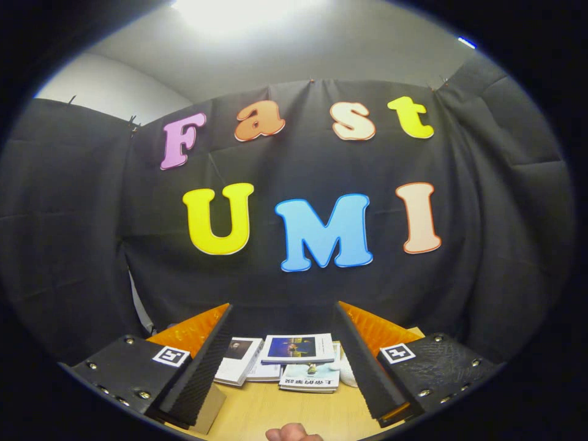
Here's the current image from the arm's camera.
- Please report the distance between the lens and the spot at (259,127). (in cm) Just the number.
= 76.8
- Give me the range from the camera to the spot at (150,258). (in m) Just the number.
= 0.807
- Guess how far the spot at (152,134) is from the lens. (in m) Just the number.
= 0.840
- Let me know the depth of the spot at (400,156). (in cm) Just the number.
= 69.5
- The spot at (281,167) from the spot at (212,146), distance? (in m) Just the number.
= 0.349
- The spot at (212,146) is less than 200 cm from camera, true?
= yes
